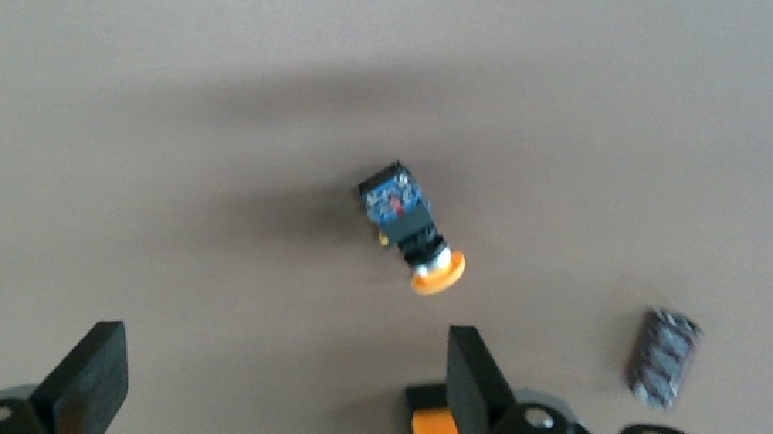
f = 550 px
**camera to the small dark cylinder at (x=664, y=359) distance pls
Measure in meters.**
Roughly 0.376 meters.

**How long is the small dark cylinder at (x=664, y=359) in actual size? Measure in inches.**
Roughly 2.7 inches.

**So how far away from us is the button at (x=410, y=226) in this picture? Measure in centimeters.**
Roughly 34.4 centimeters.

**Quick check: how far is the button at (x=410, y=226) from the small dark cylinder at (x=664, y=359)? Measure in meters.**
Roughly 0.209 meters.

